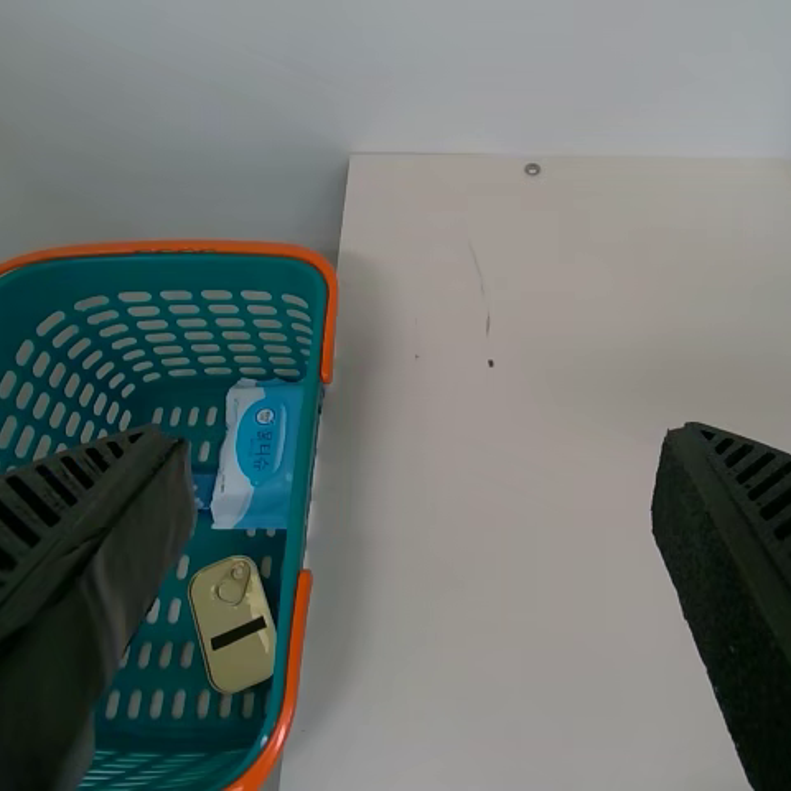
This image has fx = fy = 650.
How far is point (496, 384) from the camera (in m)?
0.495
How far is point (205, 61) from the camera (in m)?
0.517
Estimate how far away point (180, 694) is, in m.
0.517
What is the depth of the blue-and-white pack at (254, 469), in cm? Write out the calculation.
Real size ≈ 13.3 cm
Endpoints: (247, 528), (265, 381)
Size in pixels = √((265 - 247)² + (528 - 381)²) = 148 px
Distance from the camera = focal length · real size / size in pixels = 650 · 13.3 / 148 = 58.4 cm
